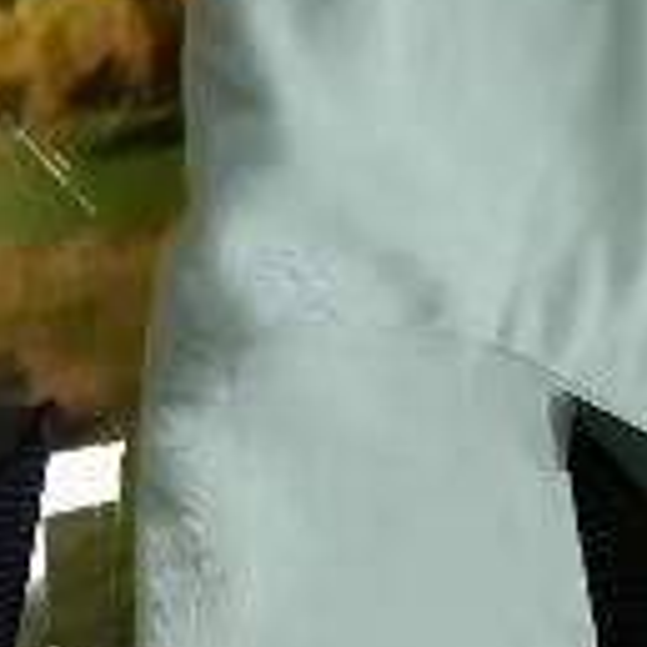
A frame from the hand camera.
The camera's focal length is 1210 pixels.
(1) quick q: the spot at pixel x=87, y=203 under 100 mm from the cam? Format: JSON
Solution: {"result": false}
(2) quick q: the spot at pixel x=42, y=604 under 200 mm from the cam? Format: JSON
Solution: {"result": false}
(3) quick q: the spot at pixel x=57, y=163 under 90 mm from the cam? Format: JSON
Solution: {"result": false}
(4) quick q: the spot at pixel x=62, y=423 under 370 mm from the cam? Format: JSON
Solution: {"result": true}
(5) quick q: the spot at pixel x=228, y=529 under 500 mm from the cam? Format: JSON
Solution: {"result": true}
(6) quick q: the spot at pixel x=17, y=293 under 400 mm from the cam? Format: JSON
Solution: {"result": true}
